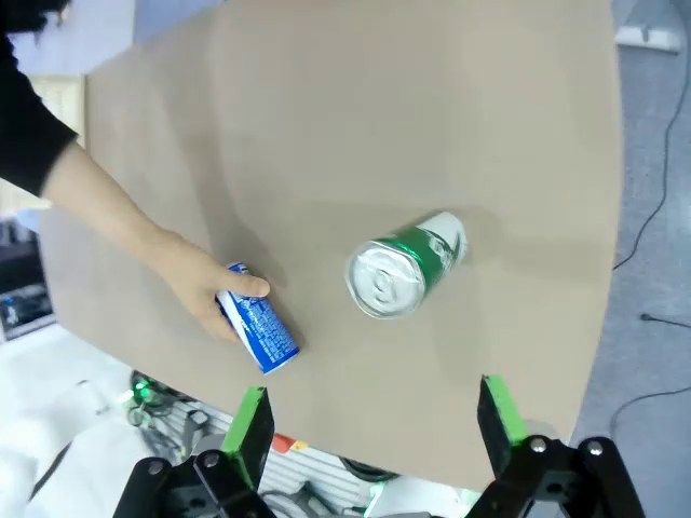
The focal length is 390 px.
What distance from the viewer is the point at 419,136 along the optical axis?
32.8 centimetres

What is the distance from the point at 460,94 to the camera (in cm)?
29.8

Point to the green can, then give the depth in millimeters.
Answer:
(405, 264), 233 millimeters

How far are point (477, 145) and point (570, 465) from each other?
27.8 cm

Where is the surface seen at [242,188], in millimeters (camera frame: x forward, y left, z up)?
(460, 113, 102)

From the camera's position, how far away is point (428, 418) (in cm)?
41.0

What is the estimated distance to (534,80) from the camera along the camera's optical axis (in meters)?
0.264

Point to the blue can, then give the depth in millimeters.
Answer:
(259, 329), 445 millimeters

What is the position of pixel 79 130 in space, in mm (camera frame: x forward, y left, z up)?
(595, 483, 269)

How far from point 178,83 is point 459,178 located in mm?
405

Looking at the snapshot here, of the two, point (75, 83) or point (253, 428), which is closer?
point (253, 428)

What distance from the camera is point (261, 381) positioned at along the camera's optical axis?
53.8cm

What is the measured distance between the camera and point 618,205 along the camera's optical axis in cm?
26.3

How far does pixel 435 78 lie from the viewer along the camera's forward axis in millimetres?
304

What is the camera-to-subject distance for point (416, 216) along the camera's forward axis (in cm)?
35.2

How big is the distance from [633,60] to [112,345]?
154.0 cm

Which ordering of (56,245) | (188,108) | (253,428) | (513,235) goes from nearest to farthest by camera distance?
(253,428), (513,235), (188,108), (56,245)

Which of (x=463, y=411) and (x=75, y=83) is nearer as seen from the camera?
(x=463, y=411)

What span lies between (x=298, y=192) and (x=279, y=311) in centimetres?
15.2
